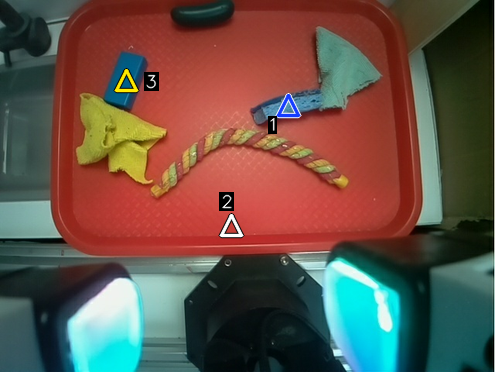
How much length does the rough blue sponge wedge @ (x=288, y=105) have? 7.5 centimetres
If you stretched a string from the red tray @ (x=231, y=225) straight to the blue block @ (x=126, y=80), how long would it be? 19.6 centimetres
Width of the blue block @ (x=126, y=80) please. 3.3 centimetres
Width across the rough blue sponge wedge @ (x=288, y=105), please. 2.1 centimetres
